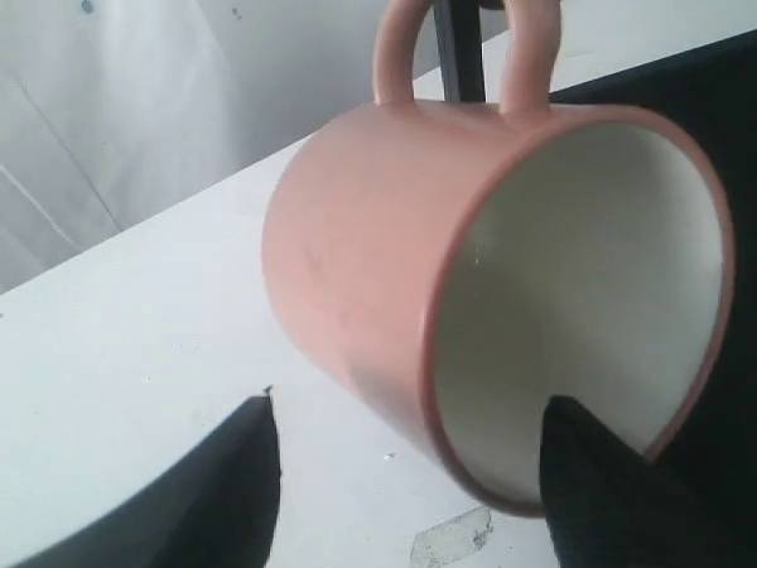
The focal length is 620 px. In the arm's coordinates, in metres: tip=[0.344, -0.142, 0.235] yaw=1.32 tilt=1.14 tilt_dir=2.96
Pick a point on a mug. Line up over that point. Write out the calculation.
Mug: pixel (367, 266)
Going straight down, the gripper lands at: (410, 440)
Error right in the image: about -0.004 m
Error up in the image: about 0.021 m
Image right, in the arm's axes = (cos(yaw), sin(yaw)) = (cos(1.32), sin(1.32)) = (0.248, 0.969)
Image up, in the arm's axes = (-sin(yaw), cos(yaw)) = (-0.969, 0.248)
Move = error right * image right + error up * image up = -0.004 * (0.248, 0.969) + 0.021 * (-0.969, 0.248) = (-0.021, 0.001) m
Target = tip + move = (0.344, -0.142) + (-0.021, 0.001) = (0.323, -0.141) m
Distance to move = sqrt((-0.021)^2 + 0.001^2) = 0.021 m
Lined up before moving (within 0.02 m)? 0.021 >= 0.02, so no
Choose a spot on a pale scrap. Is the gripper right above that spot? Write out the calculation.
Pale scrap: pixel (449, 542)
Going straight down, the gripper lands at: (410, 440)
Error right in the image: about -0.010 m (measured in the arm's xy plane; from this camera angle, the point appears right of the landing spot)
Error up in the image: about 0.069 m (measured in the arm's xy plane; from this camera angle, the point appears below the landing spot)
Image right, in the arm's axes = (cos(yaw), sin(yaw)) = (cos(1.32), sin(1.32)) = (0.248, 0.969)
Image up, in the arm's axes = (-sin(yaw), cos(yaw)) = (-0.969, 0.248)
Move = error right * image right + error up * image up = -0.010 * (0.248, 0.969) + 0.069 * (-0.969, 0.248) = (-0.069, 0.007) m
Target = tip + move = (0.344, -0.142) + (-0.069, 0.007) = (0.275, -0.135) m
Distance to move = sqrt((-0.069)^2 + 0.007^2) = 0.069 m
Lined up (within 0.02 m)? 0.069 >= 0.02, so no
